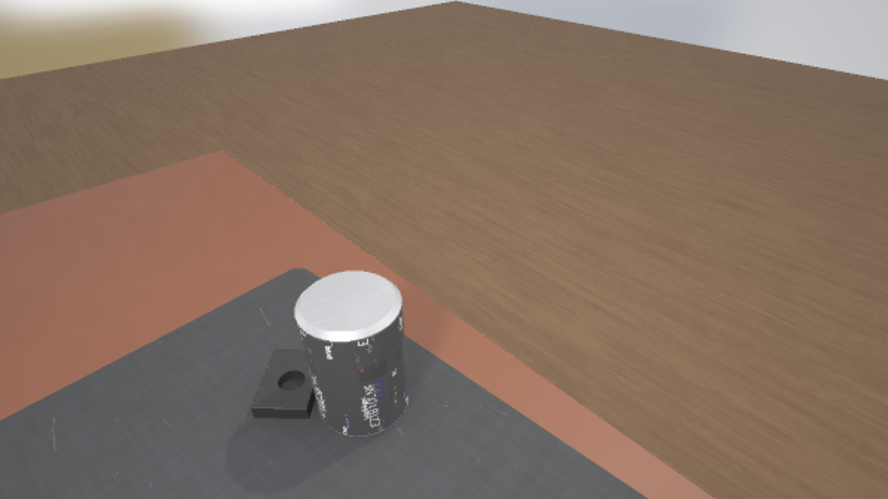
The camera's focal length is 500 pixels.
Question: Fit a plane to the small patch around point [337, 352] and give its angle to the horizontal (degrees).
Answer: 90

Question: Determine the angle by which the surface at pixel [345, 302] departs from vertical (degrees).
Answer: 90

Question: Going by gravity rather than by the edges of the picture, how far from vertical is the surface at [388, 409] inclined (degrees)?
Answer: 0

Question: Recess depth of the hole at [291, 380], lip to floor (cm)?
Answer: 1.0

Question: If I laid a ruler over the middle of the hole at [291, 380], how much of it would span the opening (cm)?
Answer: 2.2

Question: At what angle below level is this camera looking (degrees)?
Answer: 34

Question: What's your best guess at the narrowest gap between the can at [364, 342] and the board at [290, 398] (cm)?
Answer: 0.4

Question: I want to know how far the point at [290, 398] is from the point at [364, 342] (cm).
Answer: 11.8

